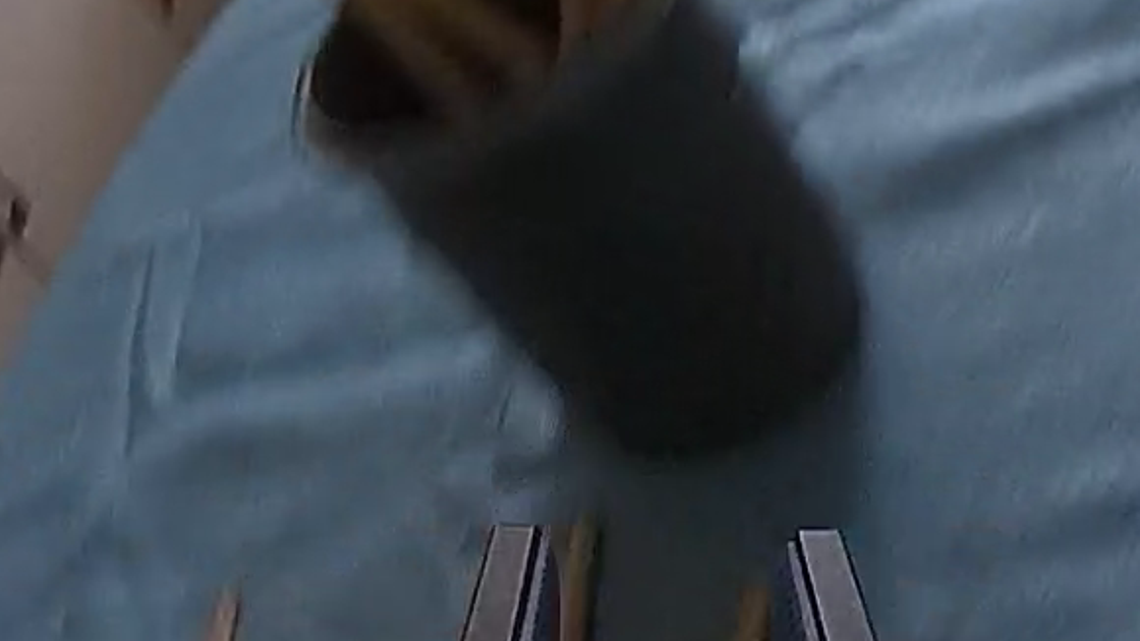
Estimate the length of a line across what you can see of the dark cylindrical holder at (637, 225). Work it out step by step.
True span ≈ 6.4 cm
Opposite edges: (456, 272), (767, 108)
Apparent span = √((767 - 456)² + (272 - 108)²) = 352 px
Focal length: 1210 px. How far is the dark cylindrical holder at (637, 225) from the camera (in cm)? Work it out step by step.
Distance = focal length × true span / apparent span = 1210 × 6.4 / 352 = 22.0 cm
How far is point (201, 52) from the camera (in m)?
0.606
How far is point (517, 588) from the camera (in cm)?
10.8
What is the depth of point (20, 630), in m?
0.334
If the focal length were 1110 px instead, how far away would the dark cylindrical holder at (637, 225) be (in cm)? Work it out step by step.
Distance = focal length × true span / apparent span = 1110 × 6.4 / 352 = 20.2 cm
